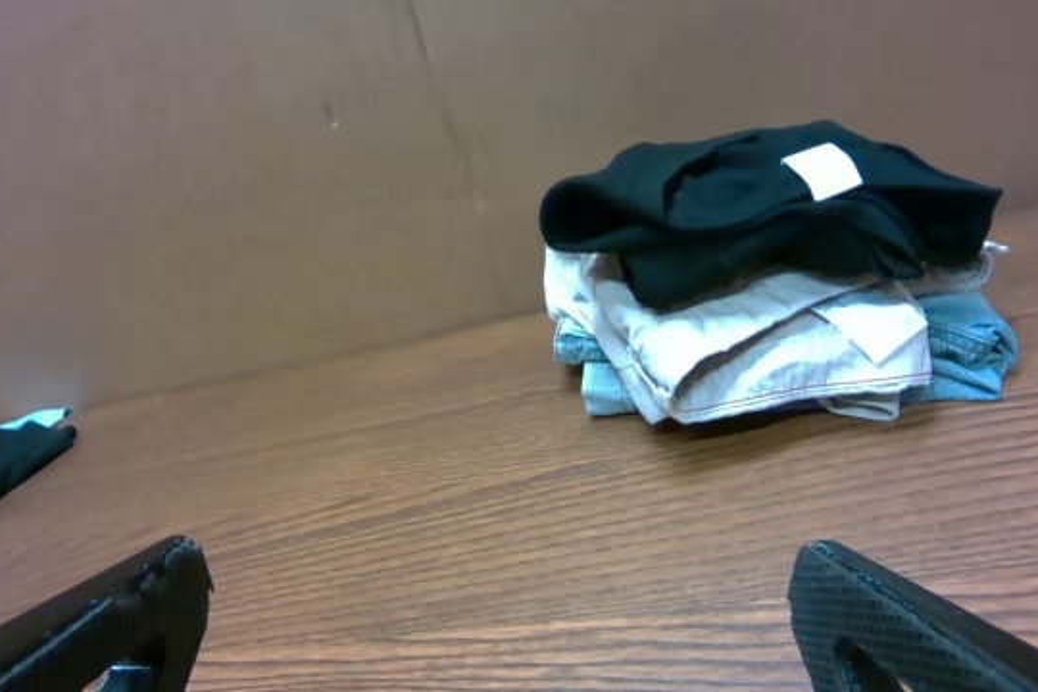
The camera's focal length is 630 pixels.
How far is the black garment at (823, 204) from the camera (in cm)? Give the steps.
True size ≈ 23.4 cm
Endpoints: (544, 237), (981, 186)
Size in the image = sqrt((981 - 544)^2 + (237 - 186)^2) = 440 px
Depth = focal length * true size / size in the image = 630 * 23.4 / 440 = 33.5 cm
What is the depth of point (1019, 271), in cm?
45.5
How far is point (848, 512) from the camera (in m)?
0.312
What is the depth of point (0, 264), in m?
0.668
